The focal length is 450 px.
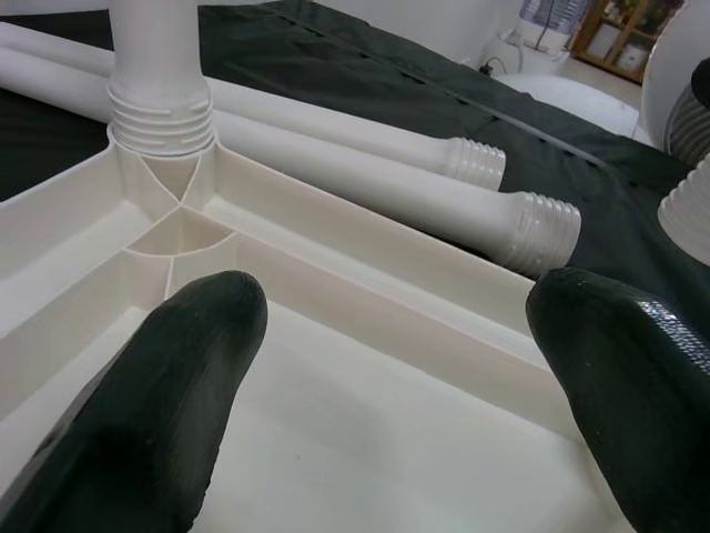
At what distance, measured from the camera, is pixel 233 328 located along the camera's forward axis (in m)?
0.082

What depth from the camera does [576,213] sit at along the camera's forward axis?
0.277 metres

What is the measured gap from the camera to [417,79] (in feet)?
1.716

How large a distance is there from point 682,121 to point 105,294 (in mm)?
653

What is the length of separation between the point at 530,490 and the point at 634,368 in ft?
0.448

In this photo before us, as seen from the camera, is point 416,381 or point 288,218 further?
point 288,218

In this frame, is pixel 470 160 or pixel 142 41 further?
pixel 470 160

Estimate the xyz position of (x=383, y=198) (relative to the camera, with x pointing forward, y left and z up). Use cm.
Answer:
(29.9, -1.4, 4.5)

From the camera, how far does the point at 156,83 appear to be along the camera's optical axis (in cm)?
21.6

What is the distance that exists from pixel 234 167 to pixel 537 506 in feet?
0.732

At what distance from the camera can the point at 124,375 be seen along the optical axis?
0.195ft

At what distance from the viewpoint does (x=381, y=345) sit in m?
0.214

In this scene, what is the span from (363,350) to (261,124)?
0.177 metres

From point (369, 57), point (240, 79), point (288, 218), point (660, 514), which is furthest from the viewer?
point (369, 57)

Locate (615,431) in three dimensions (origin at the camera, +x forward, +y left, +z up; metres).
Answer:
(0.073, -0.042, -0.027)

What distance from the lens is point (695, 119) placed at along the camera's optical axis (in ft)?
1.775

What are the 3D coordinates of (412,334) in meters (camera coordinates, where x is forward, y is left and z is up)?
(0.210, -0.023, -0.032)

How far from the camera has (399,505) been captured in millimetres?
164

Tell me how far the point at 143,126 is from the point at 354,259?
130mm

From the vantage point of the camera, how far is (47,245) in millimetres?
207

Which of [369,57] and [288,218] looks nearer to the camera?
[288,218]

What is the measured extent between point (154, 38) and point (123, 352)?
0.637ft

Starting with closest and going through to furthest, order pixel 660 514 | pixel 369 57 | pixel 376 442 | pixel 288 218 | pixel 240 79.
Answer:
pixel 660 514, pixel 376 442, pixel 288 218, pixel 240 79, pixel 369 57
